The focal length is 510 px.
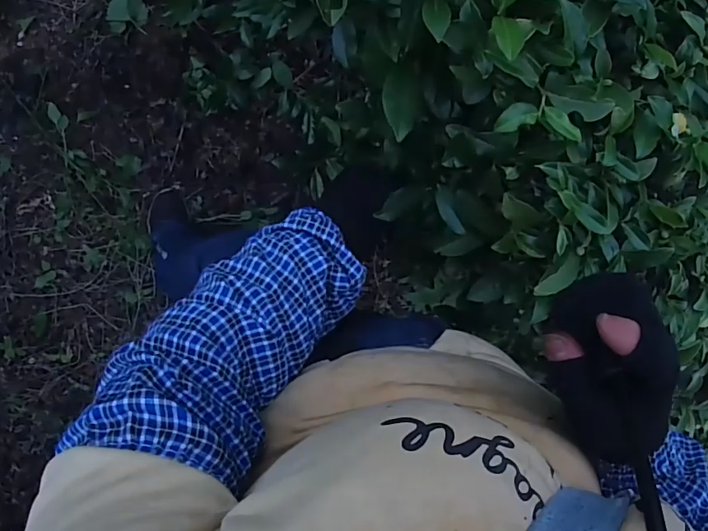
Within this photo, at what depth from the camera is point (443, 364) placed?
326mm

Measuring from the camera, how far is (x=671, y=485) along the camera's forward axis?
0.263m

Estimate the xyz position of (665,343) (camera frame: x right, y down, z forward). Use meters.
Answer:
(0.173, 0.036, 0.241)

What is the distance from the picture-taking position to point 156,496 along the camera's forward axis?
17.9 cm

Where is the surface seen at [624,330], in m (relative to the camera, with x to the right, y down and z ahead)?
(0.138, 0.028, 0.230)

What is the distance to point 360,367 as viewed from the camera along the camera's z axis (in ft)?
1.066

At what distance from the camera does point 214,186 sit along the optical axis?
3.535 ft

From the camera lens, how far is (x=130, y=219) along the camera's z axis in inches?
41.28

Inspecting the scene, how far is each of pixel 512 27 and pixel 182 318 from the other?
271mm

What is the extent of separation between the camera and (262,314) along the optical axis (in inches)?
13.00

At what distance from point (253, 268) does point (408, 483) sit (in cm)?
20.9

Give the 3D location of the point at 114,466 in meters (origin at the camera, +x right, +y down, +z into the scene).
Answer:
(-0.107, 0.087, 0.195)

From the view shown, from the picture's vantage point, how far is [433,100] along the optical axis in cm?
39.9

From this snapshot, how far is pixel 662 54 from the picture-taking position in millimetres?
277
